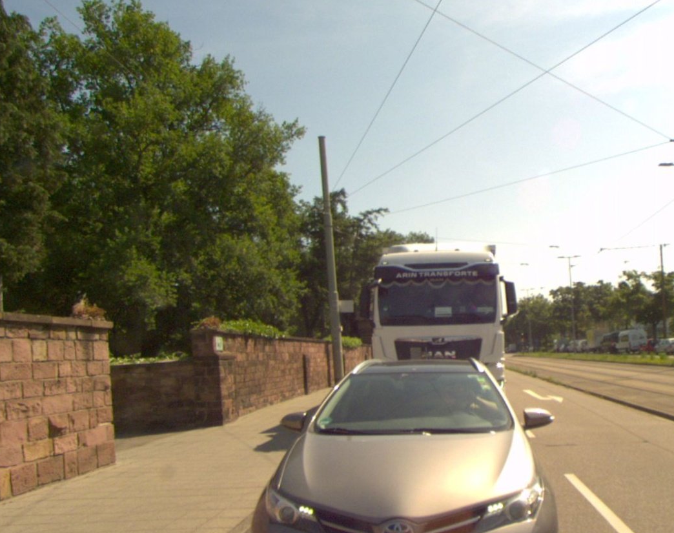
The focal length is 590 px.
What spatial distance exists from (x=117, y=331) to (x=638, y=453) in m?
43.4

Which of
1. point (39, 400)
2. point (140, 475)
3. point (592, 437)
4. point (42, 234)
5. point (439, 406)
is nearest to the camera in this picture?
point (439, 406)

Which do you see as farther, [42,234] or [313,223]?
[313,223]

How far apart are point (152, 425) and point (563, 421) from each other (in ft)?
29.7

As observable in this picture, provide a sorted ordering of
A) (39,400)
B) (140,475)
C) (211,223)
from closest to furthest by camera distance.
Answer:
(39,400) < (140,475) < (211,223)

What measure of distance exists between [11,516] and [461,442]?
198 inches

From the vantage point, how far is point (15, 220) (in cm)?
1698

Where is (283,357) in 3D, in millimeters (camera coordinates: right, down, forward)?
(-1453, 2800, 18176)

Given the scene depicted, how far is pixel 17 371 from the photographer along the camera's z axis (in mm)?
7095

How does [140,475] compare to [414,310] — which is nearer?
[140,475]

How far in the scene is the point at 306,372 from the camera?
2055 centimetres

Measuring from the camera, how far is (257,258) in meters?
30.8

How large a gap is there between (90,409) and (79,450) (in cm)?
58

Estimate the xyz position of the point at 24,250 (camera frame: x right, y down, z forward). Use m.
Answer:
(-7.13, -0.21, 15.88)

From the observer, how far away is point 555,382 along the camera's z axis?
74.8ft

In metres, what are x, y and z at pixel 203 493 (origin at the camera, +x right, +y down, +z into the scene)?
(-1.49, 2.63, 6.89)

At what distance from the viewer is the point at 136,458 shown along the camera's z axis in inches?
402

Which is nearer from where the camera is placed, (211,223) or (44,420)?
(44,420)

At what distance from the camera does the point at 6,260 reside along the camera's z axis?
15388 millimetres

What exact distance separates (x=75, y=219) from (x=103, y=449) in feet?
78.4

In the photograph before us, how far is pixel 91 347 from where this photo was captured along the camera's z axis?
27.7 ft

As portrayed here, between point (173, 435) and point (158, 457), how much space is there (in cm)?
297

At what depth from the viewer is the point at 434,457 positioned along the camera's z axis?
360 cm
